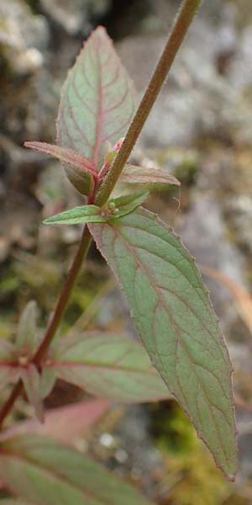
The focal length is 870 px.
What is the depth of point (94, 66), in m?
0.178
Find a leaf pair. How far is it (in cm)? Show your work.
Position in the image: (149, 257)
Endpoints: (78, 58), (229, 475)
Span in pixels = √((229 - 78)² + (475 - 58)²) = 443 px
Physical span ≈ 7.6 cm
Depth = focal length × physical span / span in pixels = 870 × 7.6 / 443 = 14.9 cm
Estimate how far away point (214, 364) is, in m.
0.147
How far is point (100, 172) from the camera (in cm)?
15.9
